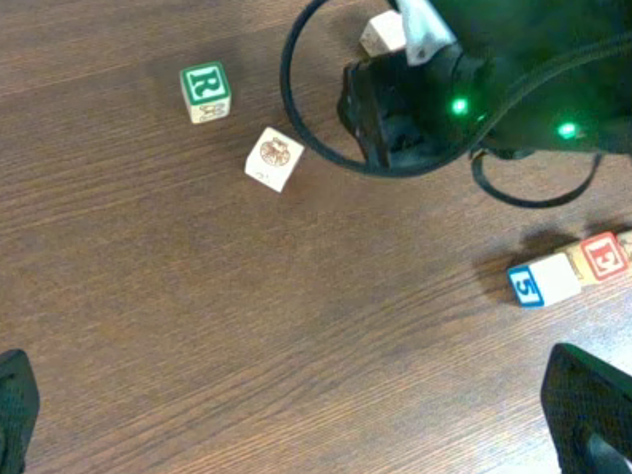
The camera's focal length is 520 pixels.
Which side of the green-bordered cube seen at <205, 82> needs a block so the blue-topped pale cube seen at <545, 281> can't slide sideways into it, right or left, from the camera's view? right
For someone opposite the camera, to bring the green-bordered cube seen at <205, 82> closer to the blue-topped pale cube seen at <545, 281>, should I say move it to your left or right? left
